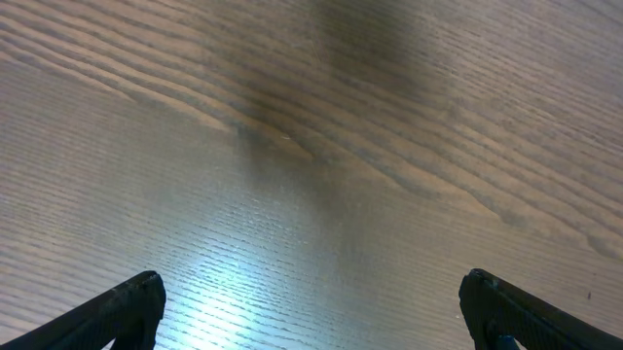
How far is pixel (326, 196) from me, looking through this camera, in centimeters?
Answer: 24 centimetres
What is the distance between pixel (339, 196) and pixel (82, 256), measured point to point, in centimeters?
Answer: 19 centimetres
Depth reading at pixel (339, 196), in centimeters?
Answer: 24 centimetres
